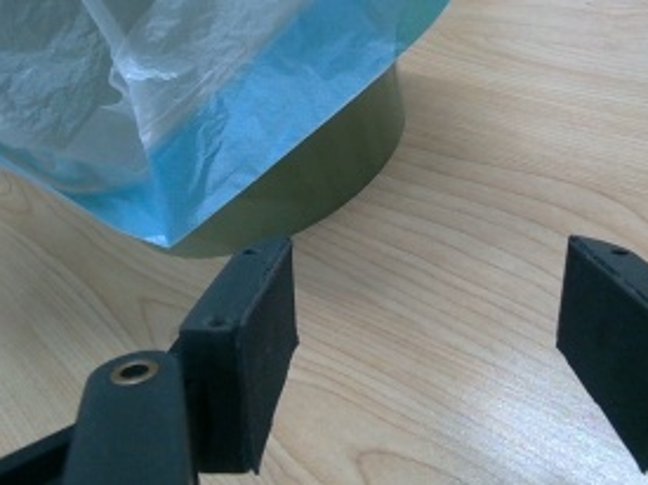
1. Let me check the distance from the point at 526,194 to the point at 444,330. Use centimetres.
7.1cm
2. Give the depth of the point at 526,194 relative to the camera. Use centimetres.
20.1cm
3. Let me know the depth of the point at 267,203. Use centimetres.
21.8cm
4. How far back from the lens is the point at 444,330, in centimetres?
17.3cm
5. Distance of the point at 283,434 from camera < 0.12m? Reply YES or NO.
NO
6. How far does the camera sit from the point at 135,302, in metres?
0.239m
